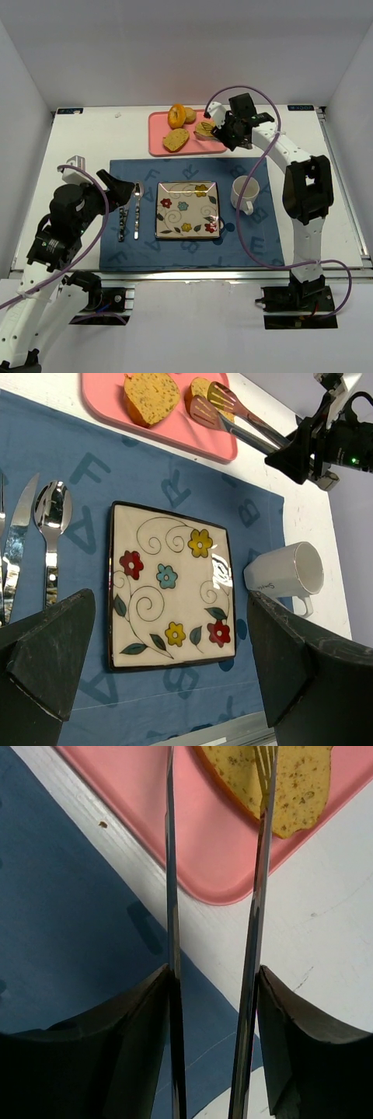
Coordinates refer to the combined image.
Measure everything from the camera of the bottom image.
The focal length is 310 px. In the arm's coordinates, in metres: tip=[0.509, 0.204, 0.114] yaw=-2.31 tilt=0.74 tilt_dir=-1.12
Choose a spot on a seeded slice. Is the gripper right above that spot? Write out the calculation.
Seeded slice: pixel (297, 785)
Spot straight below the gripper: (180, 933)
Error right in the picture ≈ 0.077 m
Error up in the picture ≈ 0.107 m
Picture right, in the arm's axes = (cos(yaw), sin(yaw)) = (cos(-2.31), sin(-2.31)) = (-0.674, -0.739)
Picture up, in the arm's axes = (-sin(yaw), cos(yaw)) = (0.739, -0.674)
Move = error right × picture right + error up × picture up = 0.077 × (-0.674, -0.739) + 0.107 × (0.739, -0.674) = (0.027, -0.129) m
Target = tip + move = (0.509, 0.204) + (0.027, -0.129) = (0.536, 0.075) m
Length of the move = √(0.027² + (-0.129)²) = 0.132 m
Lined up (within 0.02 m)? 0.132 ≥ 0.02, so no
